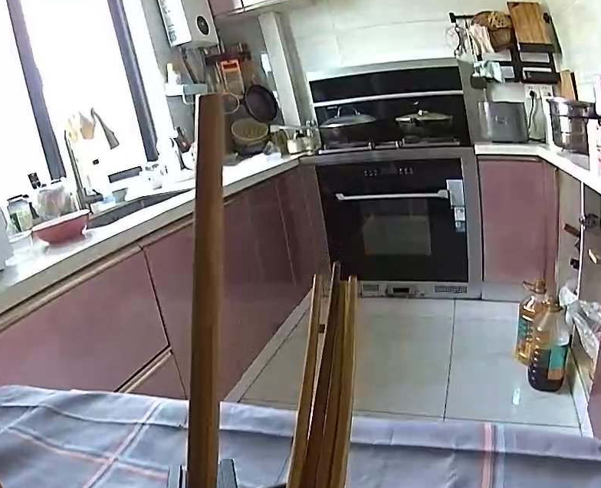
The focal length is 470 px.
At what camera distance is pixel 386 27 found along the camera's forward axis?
8.697 feet

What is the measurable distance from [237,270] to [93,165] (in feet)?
2.390

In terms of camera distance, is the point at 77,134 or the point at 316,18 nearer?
the point at 77,134

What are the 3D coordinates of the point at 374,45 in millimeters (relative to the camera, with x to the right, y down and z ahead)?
(498, -1233, 2710)

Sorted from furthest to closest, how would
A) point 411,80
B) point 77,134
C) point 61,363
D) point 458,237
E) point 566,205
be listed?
point 411,80
point 458,237
point 566,205
point 77,134
point 61,363

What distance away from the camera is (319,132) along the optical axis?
283.4cm

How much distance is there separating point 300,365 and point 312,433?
181.0 cm

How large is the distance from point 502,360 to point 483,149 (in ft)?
3.268

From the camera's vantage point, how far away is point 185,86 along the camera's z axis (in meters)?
2.437

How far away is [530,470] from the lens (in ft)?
1.007

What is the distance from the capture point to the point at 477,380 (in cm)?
170.9

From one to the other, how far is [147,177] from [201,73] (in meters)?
0.887

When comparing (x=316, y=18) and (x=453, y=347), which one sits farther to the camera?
(x=316, y=18)

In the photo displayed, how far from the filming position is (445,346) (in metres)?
1.985

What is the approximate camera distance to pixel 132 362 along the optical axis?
3.725 feet

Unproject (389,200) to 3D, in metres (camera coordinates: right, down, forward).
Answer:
(0.458, -0.236, 2.410)

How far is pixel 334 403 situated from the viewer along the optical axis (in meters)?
0.217

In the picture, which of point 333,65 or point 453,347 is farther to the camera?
point 333,65

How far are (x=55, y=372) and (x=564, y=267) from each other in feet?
6.421

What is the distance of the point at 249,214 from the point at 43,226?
897mm

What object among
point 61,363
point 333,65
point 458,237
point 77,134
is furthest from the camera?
point 333,65

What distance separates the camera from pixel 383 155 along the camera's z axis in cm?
234.7

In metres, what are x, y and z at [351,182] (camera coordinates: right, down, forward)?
(0.269, -0.323, 2.440)
